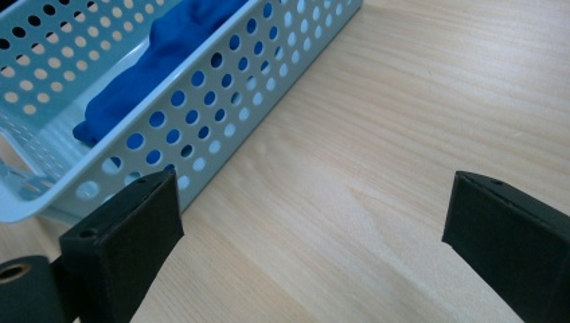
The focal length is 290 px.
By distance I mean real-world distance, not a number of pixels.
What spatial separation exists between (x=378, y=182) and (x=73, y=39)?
291 millimetres

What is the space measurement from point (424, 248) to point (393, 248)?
1.6 cm

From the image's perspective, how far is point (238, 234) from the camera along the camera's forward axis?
0.180 meters

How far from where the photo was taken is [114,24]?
284 mm

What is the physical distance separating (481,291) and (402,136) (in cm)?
9.5

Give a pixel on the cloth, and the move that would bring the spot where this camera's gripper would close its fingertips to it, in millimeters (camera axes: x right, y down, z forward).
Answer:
(153, 46), offset (-114, -99, 122)

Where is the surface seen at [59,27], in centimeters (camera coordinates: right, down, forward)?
(-19.6, -11.7, 25.3)

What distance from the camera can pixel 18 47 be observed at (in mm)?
239

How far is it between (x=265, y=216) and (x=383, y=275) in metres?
0.075

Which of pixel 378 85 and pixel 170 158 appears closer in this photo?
pixel 170 158

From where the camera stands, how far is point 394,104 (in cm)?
20.2

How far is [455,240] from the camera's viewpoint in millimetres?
90

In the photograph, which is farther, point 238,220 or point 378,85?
point 378,85

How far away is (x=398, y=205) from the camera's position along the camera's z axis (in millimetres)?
168

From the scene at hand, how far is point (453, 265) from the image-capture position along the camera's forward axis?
0.481 feet

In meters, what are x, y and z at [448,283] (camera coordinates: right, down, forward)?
(0.081, 0.060, 0.143)

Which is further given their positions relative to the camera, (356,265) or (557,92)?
(557,92)

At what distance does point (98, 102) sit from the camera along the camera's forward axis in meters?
0.243
